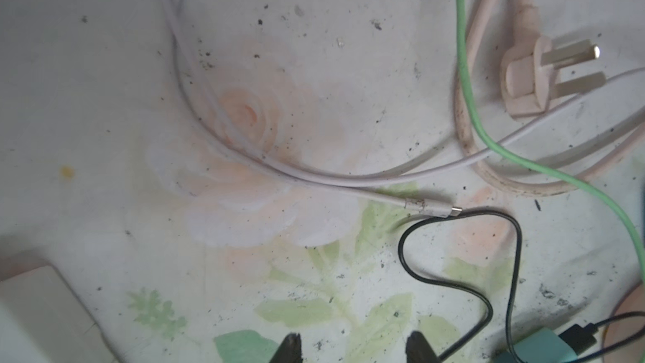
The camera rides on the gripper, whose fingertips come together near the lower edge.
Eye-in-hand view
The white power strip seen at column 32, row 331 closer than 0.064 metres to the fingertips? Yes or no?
no

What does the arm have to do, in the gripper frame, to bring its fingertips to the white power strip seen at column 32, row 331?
left by 0.147 metres; down by 0.024 metres; forward by 0.029 metres

